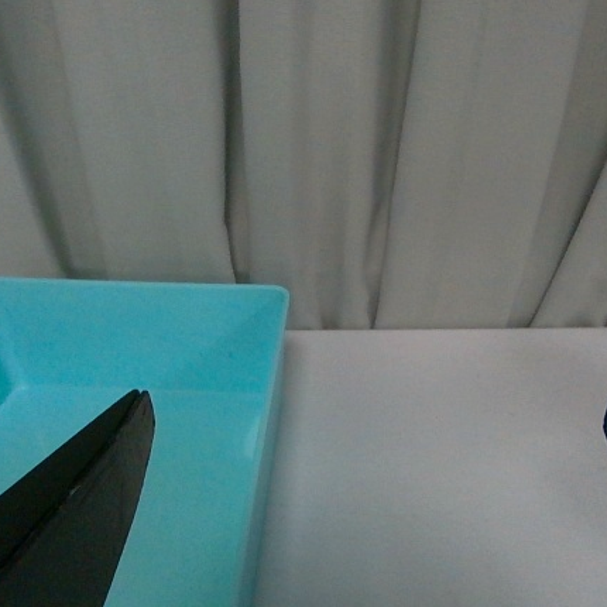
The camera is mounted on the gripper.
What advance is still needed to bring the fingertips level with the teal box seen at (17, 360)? 28.7 cm
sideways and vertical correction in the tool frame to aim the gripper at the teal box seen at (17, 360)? left by 25.7 cm / down by 22.1 cm
